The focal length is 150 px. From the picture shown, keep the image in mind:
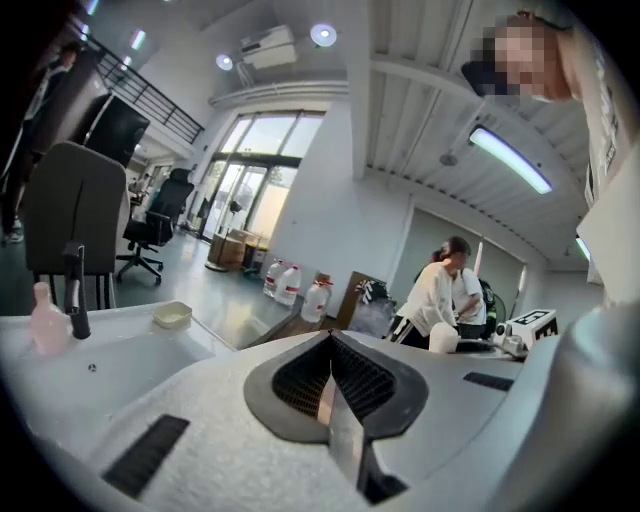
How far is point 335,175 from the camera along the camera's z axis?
273.3 cm

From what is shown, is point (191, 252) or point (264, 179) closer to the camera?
point (191, 252)

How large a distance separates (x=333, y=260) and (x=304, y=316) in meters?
1.14

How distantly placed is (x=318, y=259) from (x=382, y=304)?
131.3cm

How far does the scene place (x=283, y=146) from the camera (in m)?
3.35

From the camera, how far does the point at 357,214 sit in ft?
8.67

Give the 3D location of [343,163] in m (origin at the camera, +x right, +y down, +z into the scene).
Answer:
(0.367, -1.840, 2.721)

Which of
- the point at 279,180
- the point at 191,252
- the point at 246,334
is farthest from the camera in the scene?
the point at 279,180

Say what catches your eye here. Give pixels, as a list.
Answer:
- pink bottle (46,320)
- tap (74,290)
- soap dish (172,315)

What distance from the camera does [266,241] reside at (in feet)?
10.03

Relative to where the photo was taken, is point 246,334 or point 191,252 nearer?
point 246,334

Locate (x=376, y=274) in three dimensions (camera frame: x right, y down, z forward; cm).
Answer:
(89.1, 31.4, 253.8)

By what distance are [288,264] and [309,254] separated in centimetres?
67.5

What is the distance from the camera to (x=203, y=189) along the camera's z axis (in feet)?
11.66

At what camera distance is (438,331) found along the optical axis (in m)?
0.16

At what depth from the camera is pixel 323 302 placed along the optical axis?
6.329 feet

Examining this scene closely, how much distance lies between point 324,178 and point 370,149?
1018 millimetres

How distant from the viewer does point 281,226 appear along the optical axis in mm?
2831
